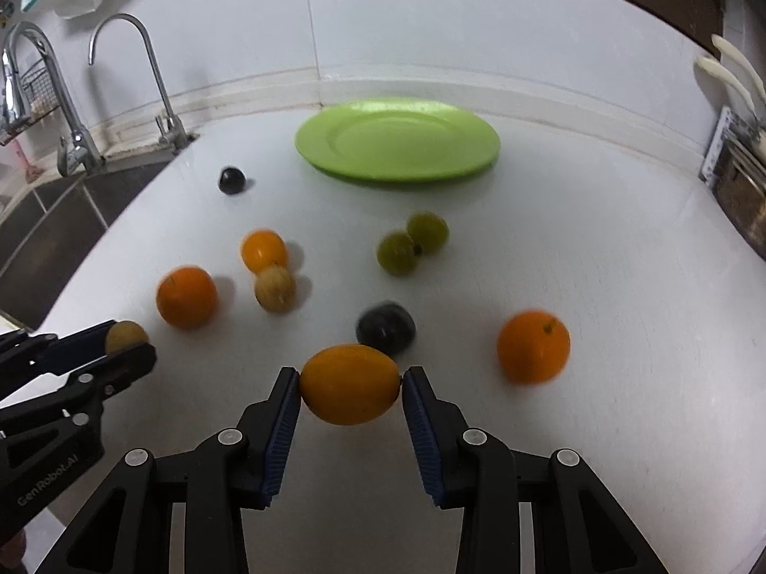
Q: Is the green plate seen at (392, 138) to the left or right of the small tan fruit seen at (274, 288) in the image?
A: right
Q: So to get the green plate seen at (392, 138) to the dark wrinkled fruit seen at (386, 329), are we moving it closer to the camera or farther from the camera?
A: closer
Q: Against the small tan fruit seen at (274, 288) as a reference, what is the depth of the green plate seen at (392, 138) relative to the camera? Answer farther or closer.
A: farther
Q: To get to the green plate seen at (392, 138), does the small tan fruit seen at (274, 288) need to travel up or down in the frame?
A: up
